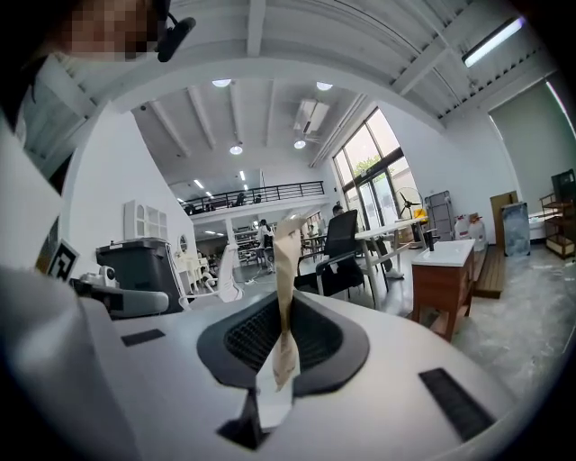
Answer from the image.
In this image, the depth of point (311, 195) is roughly 650 centimetres.
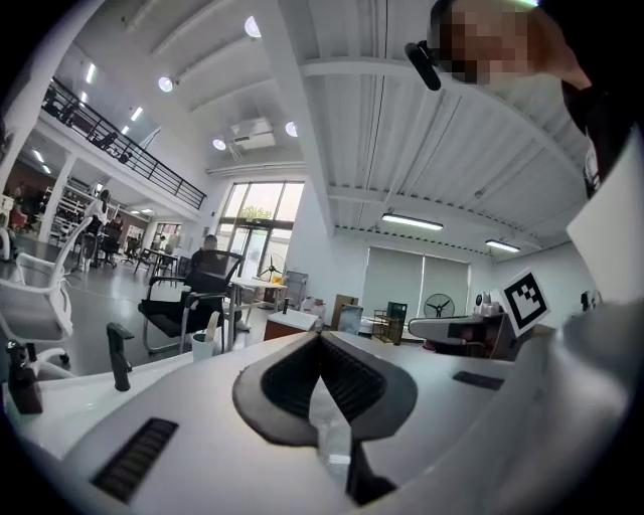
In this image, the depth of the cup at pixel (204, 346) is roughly 38 centimetres.
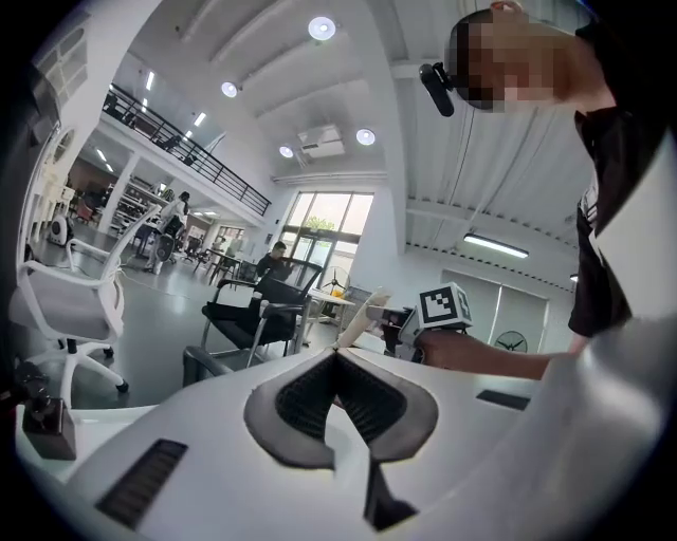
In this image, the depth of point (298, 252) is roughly 549 centimetres.
